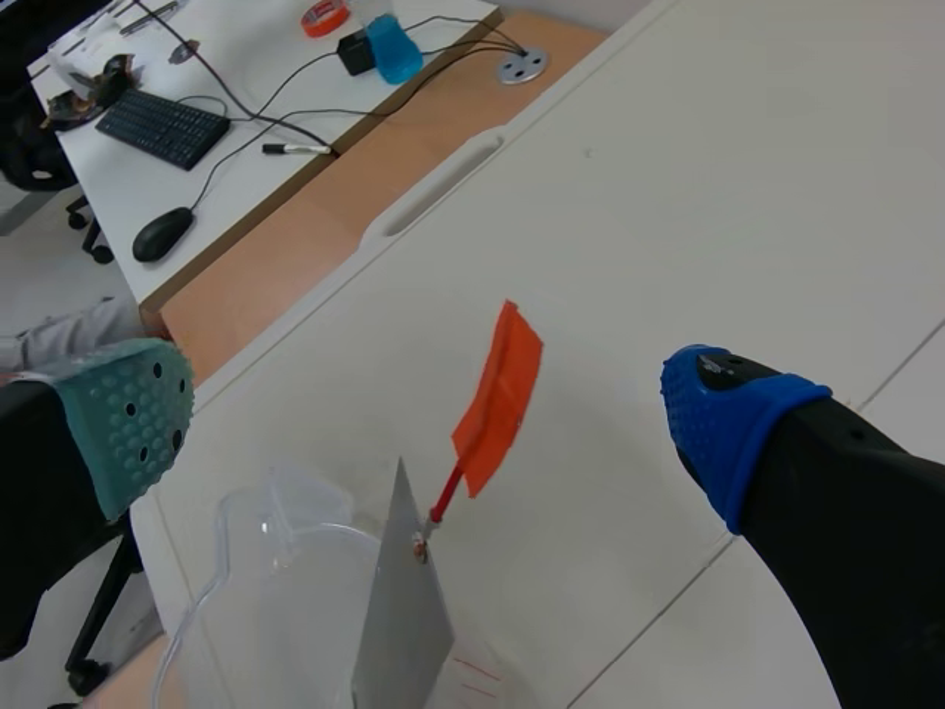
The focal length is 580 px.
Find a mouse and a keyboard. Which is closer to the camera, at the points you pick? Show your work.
Mouse: at (163, 232), depth ≈ 83.1 cm
Keyboard: at (172, 132), depth ≈ 100.5 cm
Comparison: 83.1 < 100.5
Closer to the camera: mouse
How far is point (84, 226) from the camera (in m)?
2.465
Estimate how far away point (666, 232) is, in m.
0.301
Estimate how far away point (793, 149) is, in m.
0.300
